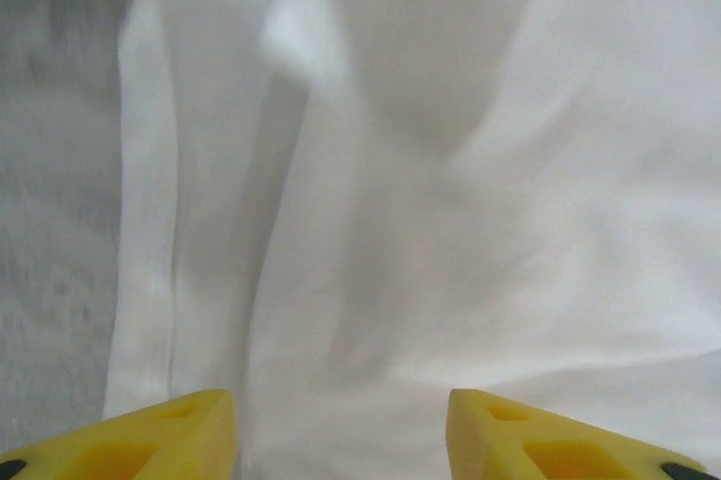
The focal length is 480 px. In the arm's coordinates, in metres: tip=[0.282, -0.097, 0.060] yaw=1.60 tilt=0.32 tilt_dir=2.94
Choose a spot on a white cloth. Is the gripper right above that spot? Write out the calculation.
White cloth: at (421, 173)
Spot straight below the gripper: (328, 336)
Error right in the picture ≈ 0.026 m
Error up in the picture ≈ 0.046 m
Picture right, in the arm's axes = (cos(yaw), sin(yaw)) = (cos(1.60), sin(1.60)) = (-0.029, 1.000)
Picture up, in the arm's axes = (-sin(yaw), cos(yaw)) = (-1.000, -0.029)
Move = error right × picture right + error up × picture up = 0.026 × (-0.029, 1.000) + 0.046 × (-1.000, -0.029) = (-0.047, 0.025) m
Target = tip + move = (0.282, -0.097) + (-0.047, 0.025) = (0.235, -0.072) m
Distance to move = √((-0.047)² + 0.025²) = 0.053 m
Lined up (within 0.02 m)? 0.053 ≥ 0.02, so no
